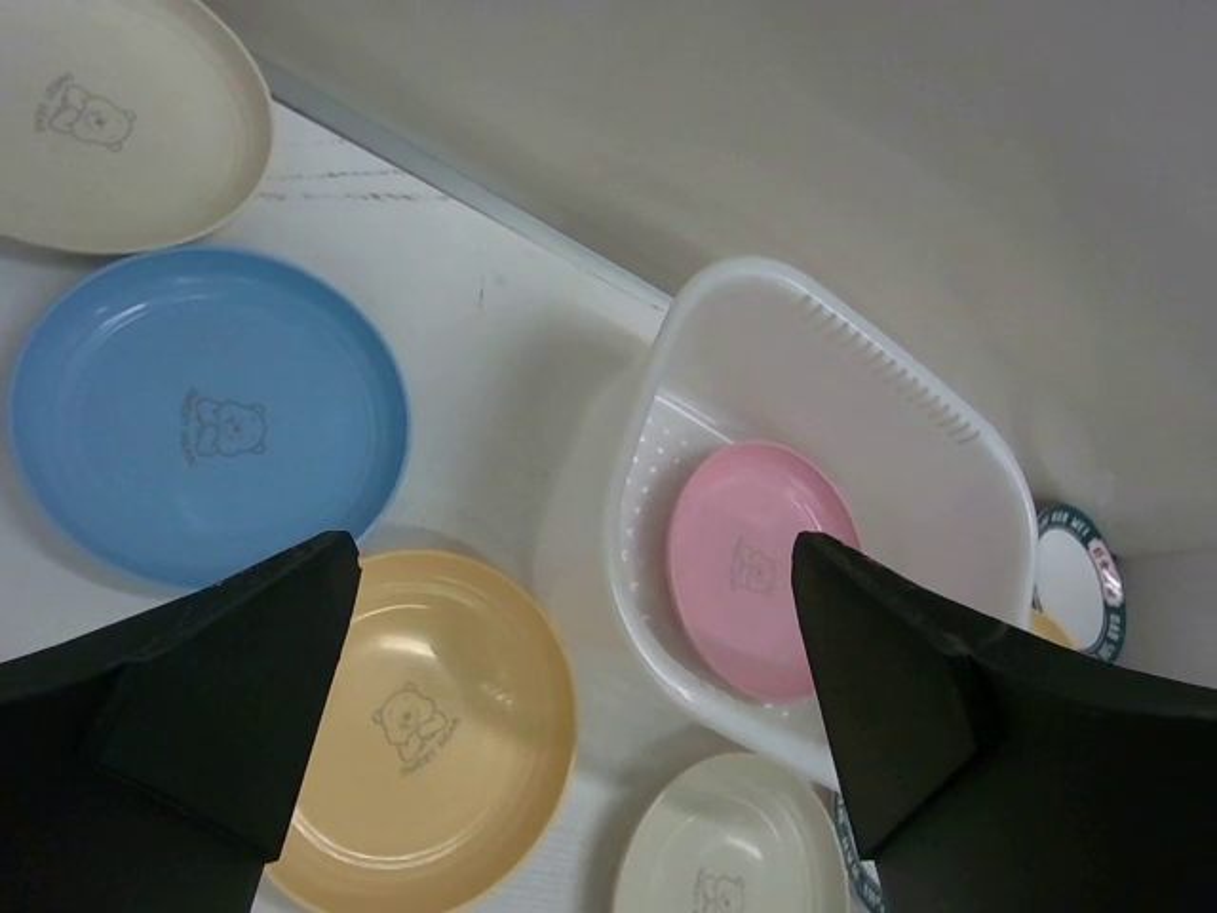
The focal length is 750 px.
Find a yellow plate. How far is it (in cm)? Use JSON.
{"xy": [442, 759], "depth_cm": 43.5}
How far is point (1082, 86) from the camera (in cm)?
39.5
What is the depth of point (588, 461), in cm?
53.4
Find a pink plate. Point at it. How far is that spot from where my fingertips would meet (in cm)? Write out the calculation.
Where the fingertips would meet: pixel (584, 548), depth ≈ 14.9 cm
Pink plate: pixel (753, 495), depth ≈ 60.2 cm
Ahead = object depth - fingertip depth = 60.2 - 14.9 = 45.3 cm
Right of the fingertips ≈ 11.9 cm
Down from the fingertips ≈ 0.7 cm
Straight-line distance = sqrt(ahead^2 + right^2 + down^2) = sqrt(45.3^2 + 11.9^2 + 0.7^2) = 46.8 cm
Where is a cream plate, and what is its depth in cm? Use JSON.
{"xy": [137, 132], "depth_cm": 43.3}
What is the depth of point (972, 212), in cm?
48.6
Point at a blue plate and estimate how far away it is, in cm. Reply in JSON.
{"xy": [210, 409], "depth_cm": 41.7}
